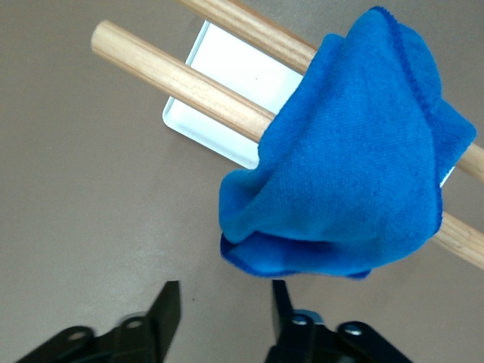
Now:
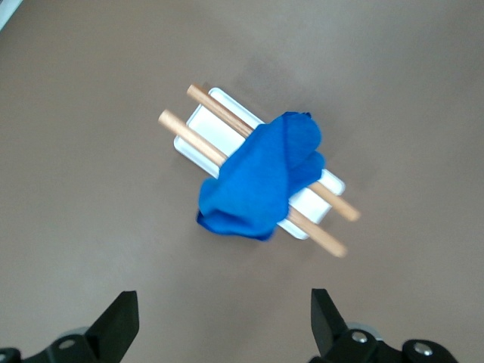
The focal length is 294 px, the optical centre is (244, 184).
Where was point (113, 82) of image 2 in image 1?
[48, 32]
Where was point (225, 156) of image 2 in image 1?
[269, 114]
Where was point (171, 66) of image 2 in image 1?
out of view
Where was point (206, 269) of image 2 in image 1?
[248, 310]
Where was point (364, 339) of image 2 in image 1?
on the gripper
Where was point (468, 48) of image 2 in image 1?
out of view
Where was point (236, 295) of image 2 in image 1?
hidden
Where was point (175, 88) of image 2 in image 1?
[152, 24]
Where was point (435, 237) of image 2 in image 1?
out of view
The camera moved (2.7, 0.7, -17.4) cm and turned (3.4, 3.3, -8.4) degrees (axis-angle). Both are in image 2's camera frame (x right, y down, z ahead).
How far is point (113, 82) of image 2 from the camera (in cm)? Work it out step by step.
In image 1: (48, 32)
Lens distortion: small
Without the rotation = (48, 32) rotated by (-3.4, -3.3, 8.4) degrees = (53, 20)
Disparity in y = 20 - 82 = -62 px
Pixels from centre = 20 - 184 = -164 px
Depth = (focal length · move down - pixels from centre · move ahead) / disparity = (294 · 0.7 - (-164) · (-17.4)) / (-62) = (205.8 - 2853.6) / (-62) = -2647.8 / (-62) = 42.7 cm
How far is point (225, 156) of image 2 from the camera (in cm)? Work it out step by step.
In image 1: (269, 114)
Lens distortion: small
Without the rotation = (269, 114) rotated by (-3.4, -3.3, 8.4) degrees = (260, 135)
Disparity in x = 260 - 225 = 35 px
Pixels from centre = 260 - 244 = 16 px
Depth = (focal length · move right - pixels from centre · move ahead) / disparity = (294 · 2.7 - 16 · (-17.4)) / 35 = (793.8 - (-278.4)) / 35 = 1072.2 / 35 = 30.6 cm
